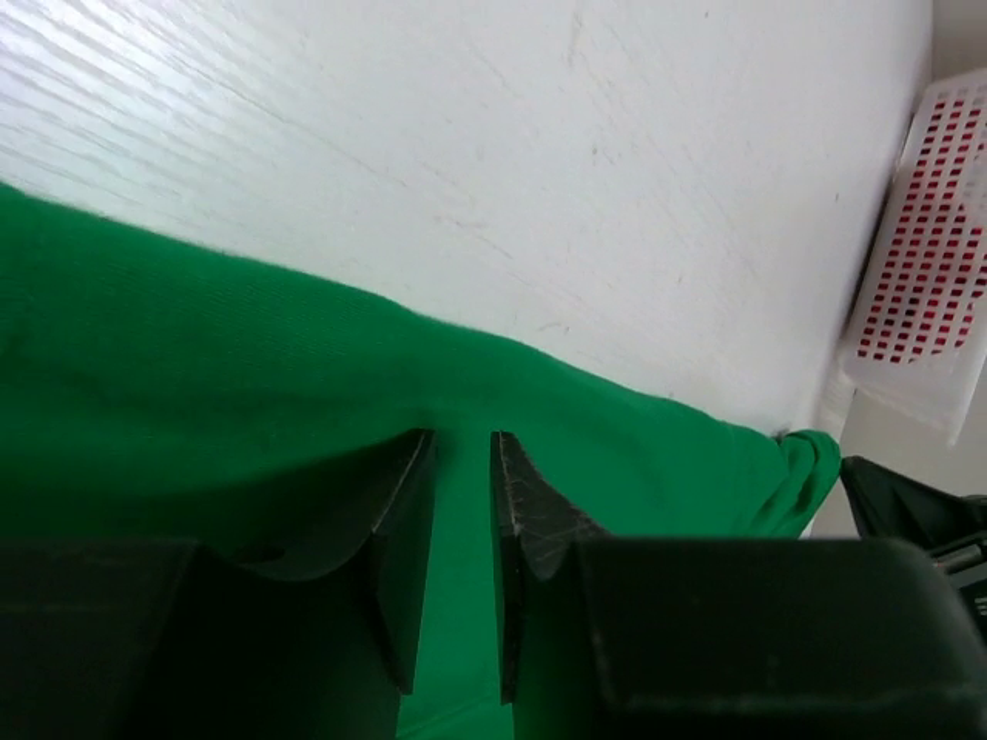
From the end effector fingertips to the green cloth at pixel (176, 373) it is 7.0 centimeters.
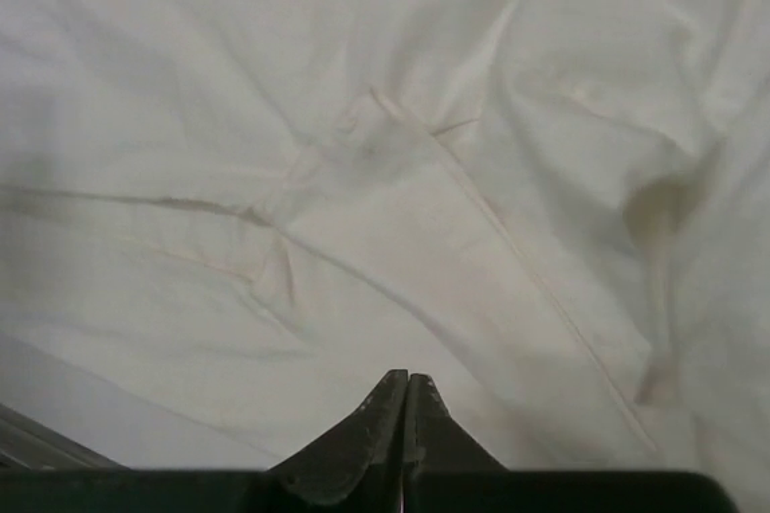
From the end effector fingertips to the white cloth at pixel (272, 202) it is 17.0 centimeters.
